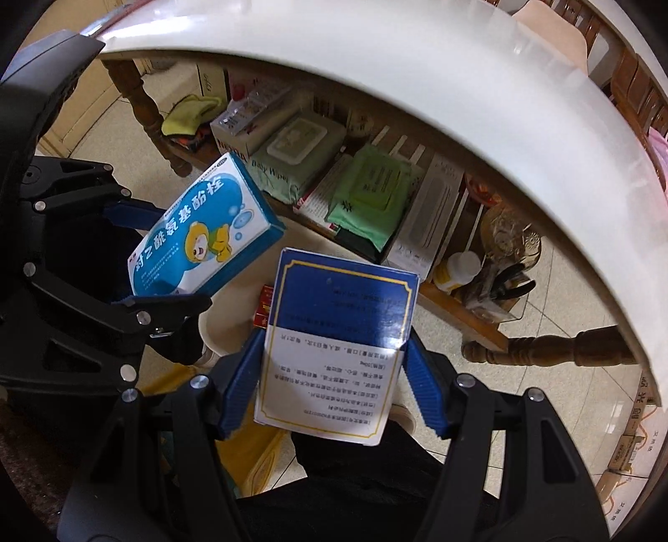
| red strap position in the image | not in view |
| the spot at <163, 324> depth (from camera) | 100 mm |
